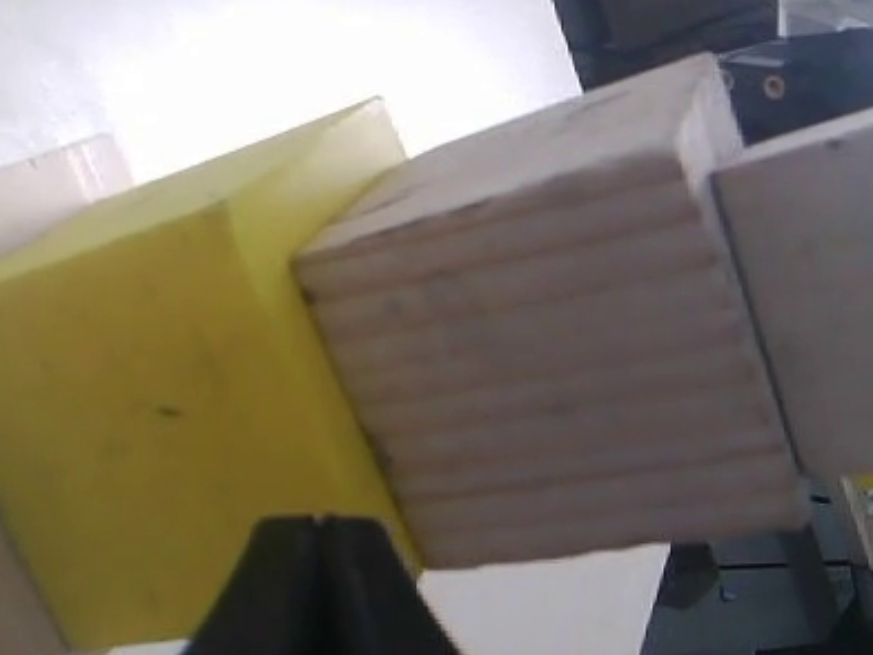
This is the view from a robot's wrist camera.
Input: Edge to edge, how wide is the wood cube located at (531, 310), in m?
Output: Looks like 0.048 meters.
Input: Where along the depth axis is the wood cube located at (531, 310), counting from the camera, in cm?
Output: The camera is 12.5 centimeters from the wood cube located at (531, 310).
